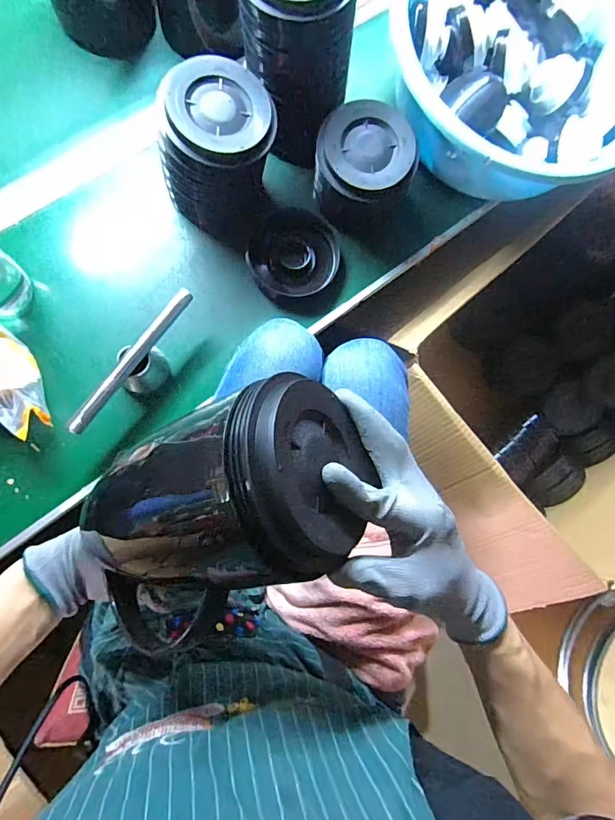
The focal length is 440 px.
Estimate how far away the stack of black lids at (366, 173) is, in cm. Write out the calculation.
Edges: (361, 99), (361, 231)
Actual size across the view ≈ 16.8 cm
Size in the image = 231 - 99 = 132 px
Depth = focal length × actual size / size in the image = 440 × 16.8 / 132 = 56.0 cm
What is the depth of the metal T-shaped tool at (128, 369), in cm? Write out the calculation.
Edges: (188, 290), (72, 433)
Actual size across the view ≈ 22.1 cm
Size in the image = √((188 - 72)² + (433 - 290)²) = 184 px
Depth = focal length × actual size / size in the image = 440 × 22.1 / 184 = 52.8 cm
